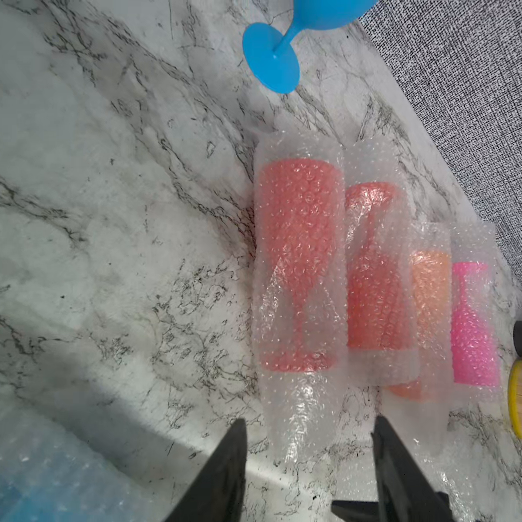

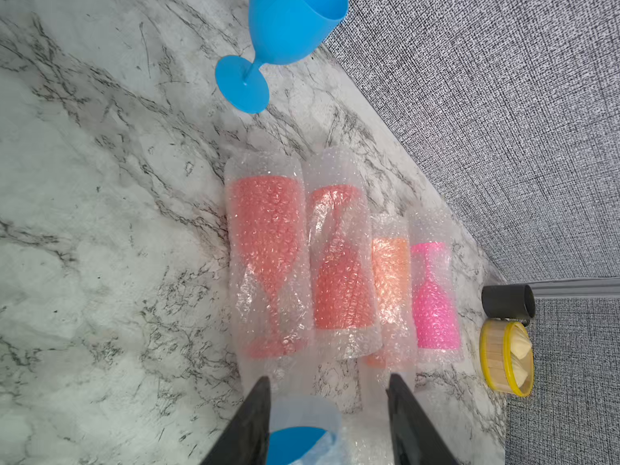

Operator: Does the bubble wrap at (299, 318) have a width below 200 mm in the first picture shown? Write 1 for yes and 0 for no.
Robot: 1
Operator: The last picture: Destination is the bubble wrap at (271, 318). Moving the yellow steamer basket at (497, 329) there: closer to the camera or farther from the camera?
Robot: Closer.
